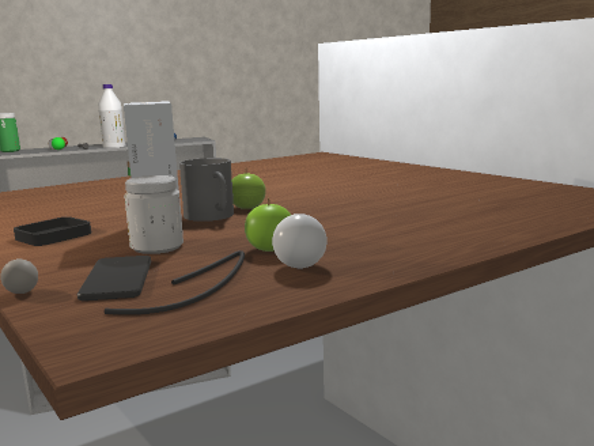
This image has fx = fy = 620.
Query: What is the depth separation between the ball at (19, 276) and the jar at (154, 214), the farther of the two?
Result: 15 centimetres
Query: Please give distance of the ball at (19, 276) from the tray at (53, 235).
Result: 24 centimetres
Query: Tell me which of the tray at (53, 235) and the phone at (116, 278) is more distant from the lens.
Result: the tray
